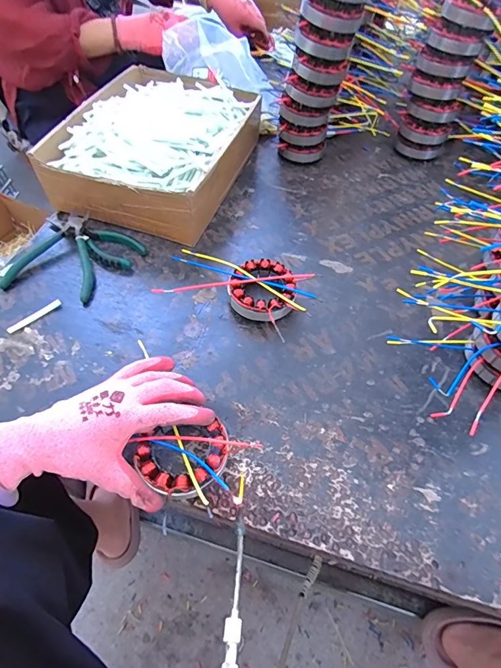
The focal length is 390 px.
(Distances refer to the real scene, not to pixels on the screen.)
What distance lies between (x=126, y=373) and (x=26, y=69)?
834 millimetres

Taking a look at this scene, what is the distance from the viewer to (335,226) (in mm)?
607

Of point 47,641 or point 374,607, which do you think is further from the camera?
point 374,607

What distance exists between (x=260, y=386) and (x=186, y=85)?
0.549m

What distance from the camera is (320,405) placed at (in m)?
0.428

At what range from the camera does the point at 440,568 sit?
0.339 m

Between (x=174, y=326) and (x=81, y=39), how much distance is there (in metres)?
0.662

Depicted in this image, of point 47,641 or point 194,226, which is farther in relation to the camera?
point 194,226

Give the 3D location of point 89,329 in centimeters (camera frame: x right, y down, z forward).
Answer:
(-19.6, -0.6, 47.4)

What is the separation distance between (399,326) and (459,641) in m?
0.498

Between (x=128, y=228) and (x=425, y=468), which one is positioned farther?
(x=128, y=228)

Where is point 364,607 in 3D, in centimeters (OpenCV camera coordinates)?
(22.9, 54.7, 77.6)

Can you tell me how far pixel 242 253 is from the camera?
56.0cm

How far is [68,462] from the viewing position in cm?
31.7

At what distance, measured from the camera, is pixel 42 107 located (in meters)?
0.912

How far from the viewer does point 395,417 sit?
422 millimetres

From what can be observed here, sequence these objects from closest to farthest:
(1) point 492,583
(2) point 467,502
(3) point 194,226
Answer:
(1) point 492,583
(2) point 467,502
(3) point 194,226

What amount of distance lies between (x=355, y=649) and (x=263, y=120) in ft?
3.272

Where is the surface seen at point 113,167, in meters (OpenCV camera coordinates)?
(-0.187, -0.227, 0.528)

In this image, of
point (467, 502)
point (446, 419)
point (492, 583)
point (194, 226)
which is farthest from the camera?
point (194, 226)

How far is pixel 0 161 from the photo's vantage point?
1.213 metres

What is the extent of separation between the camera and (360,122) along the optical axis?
71.3 centimetres

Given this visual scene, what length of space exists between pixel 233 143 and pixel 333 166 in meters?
0.221
